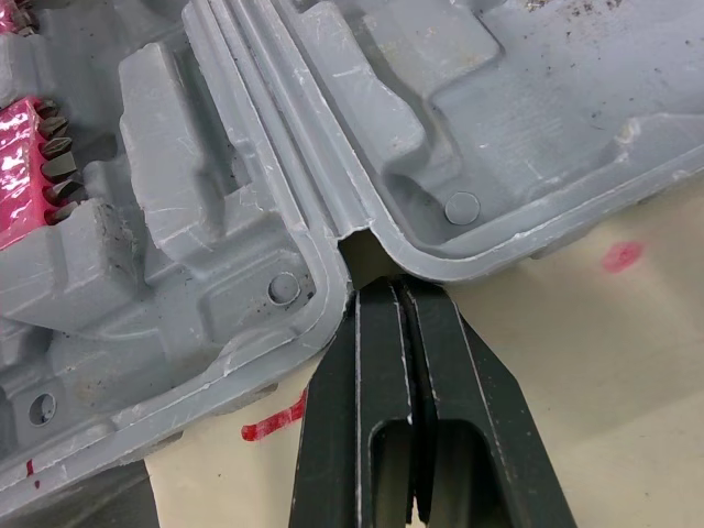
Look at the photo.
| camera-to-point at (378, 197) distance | 8.6 cm |
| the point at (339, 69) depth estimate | 10.4 cm |
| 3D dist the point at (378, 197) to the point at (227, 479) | 7.3 cm |
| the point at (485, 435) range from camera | 5.6 cm |
